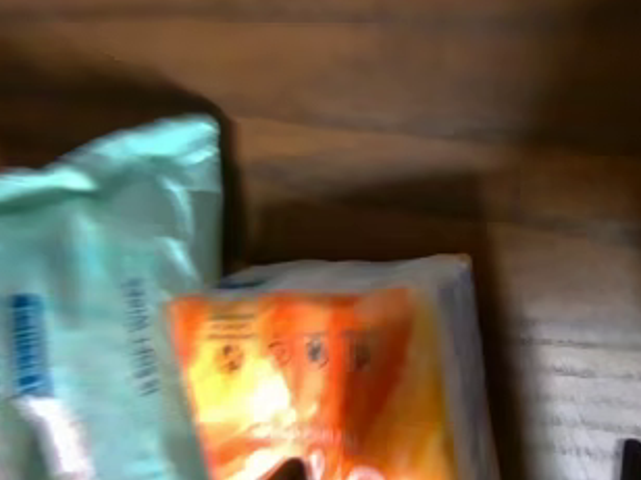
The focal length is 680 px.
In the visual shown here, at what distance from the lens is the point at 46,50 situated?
156mm

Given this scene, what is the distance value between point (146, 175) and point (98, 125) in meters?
0.027

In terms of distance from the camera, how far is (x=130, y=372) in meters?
0.128

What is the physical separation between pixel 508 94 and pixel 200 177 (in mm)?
60

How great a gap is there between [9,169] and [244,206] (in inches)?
2.47

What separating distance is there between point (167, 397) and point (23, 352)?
2.5 centimetres

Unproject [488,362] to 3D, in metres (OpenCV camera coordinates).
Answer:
(0.032, 0.023, 0.124)

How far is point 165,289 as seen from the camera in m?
0.130

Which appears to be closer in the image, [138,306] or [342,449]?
[342,449]

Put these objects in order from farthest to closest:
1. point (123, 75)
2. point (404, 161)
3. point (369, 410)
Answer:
point (123, 75) → point (404, 161) → point (369, 410)

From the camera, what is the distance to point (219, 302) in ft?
0.372

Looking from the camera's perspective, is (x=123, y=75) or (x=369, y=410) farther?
(x=123, y=75)

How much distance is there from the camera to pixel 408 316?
98 mm

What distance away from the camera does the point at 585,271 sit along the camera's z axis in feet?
0.362

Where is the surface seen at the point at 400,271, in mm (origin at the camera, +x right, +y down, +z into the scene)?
(14, 5, 113)

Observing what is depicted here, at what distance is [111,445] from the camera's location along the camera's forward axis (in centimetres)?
12.9

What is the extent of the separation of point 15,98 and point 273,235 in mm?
69

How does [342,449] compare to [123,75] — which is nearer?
[342,449]

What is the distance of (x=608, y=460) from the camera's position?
0.116 metres

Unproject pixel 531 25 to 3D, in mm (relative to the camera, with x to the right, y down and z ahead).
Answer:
(34, -35, 106)

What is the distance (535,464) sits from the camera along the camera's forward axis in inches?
4.87

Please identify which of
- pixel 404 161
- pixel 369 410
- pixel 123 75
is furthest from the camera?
pixel 123 75

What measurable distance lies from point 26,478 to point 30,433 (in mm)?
10
